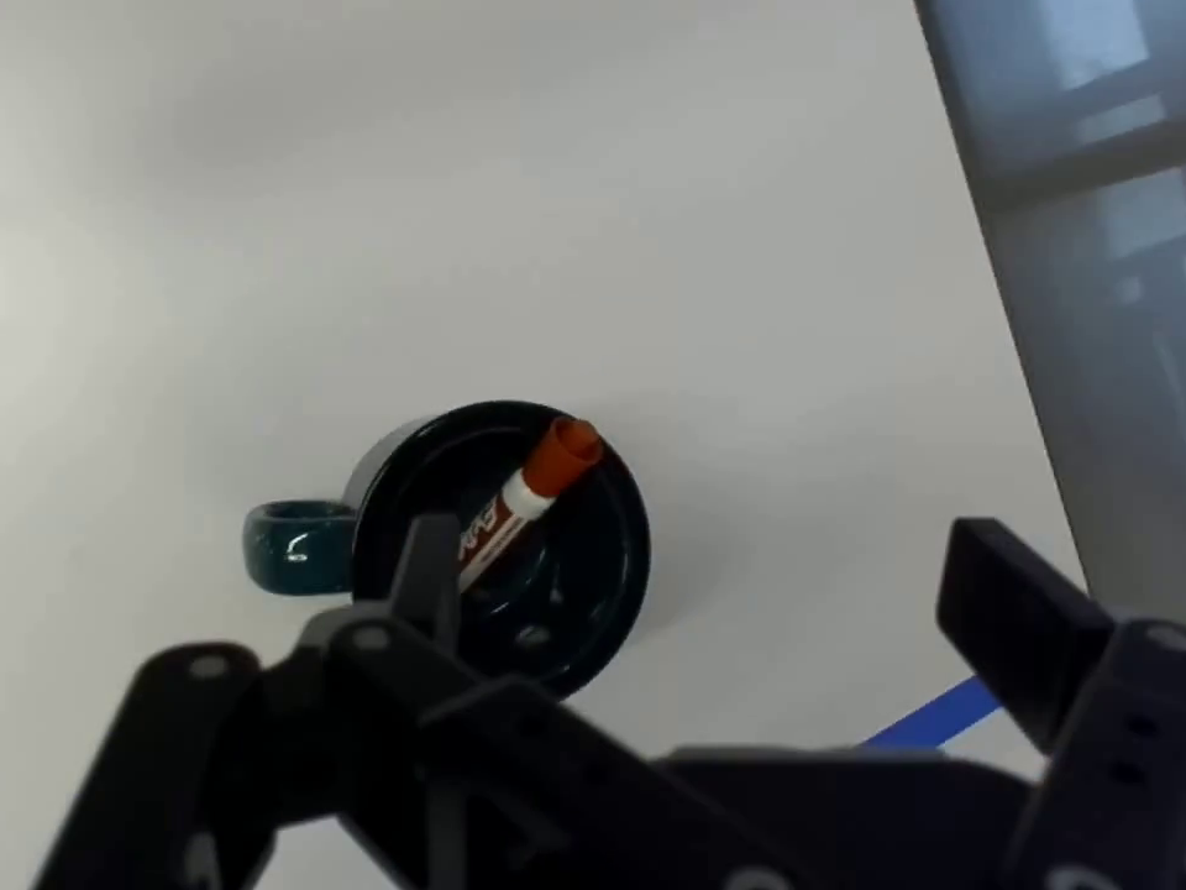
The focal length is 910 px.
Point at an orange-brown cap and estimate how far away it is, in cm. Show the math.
Location: (566, 453)
Endpoints: (536, 494), (589, 423)
Size in pixels = sqrt((589 - 536)^2 + (494 - 423)^2) = 89 px
Actual size ≈ 2.9 cm
Depth = focal length * actual size / size in pixels = 910 * 2.9 / 89 = 29.7 cm
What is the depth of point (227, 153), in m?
0.35
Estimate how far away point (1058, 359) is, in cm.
141.7
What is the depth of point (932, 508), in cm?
45.5
